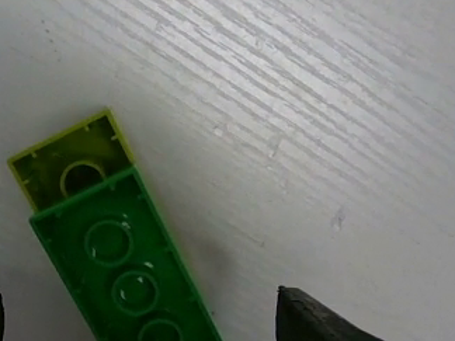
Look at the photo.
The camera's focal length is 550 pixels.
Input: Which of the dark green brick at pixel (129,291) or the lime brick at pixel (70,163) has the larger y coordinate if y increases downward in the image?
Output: the dark green brick
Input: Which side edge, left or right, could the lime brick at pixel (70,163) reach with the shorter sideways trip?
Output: left
